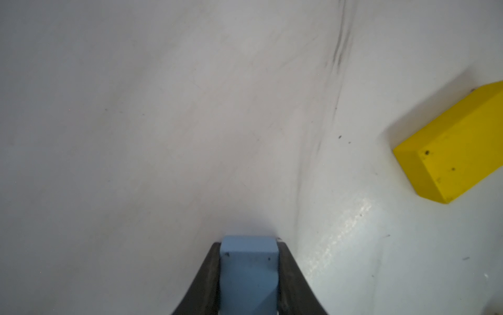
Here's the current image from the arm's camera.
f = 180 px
**Question:** Tell me how far the end effector's fingertips are from the light blue block located at (x=249, y=275).
**Answer:** Approx. 0.5 inches

